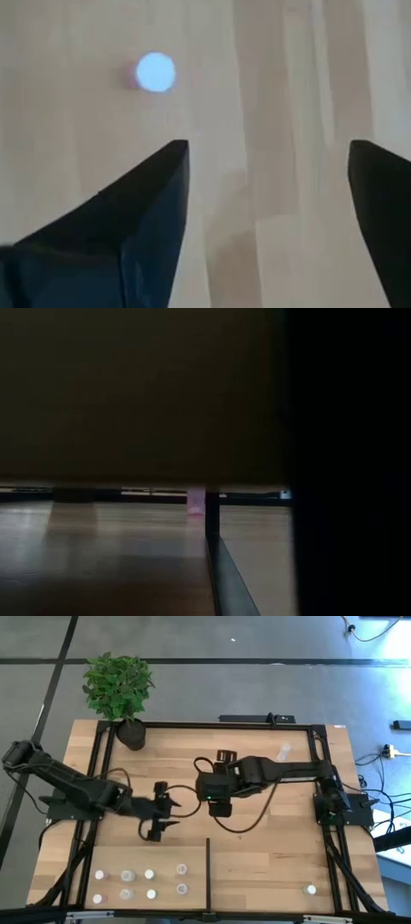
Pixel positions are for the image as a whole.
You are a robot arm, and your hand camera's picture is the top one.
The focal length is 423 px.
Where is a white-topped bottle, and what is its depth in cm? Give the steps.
Pixel: (154, 74)
Edge pixels: (155, 51), (155, 92)
Size in the image = 92 - 51 = 41 px
True size ≈ 2.7 cm
Distance = focal length · true size / size in the image = 423 · 2.7 / 41 = 27.9 cm
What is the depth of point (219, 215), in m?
0.364
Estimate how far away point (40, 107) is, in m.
0.314
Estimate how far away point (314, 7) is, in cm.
40.5
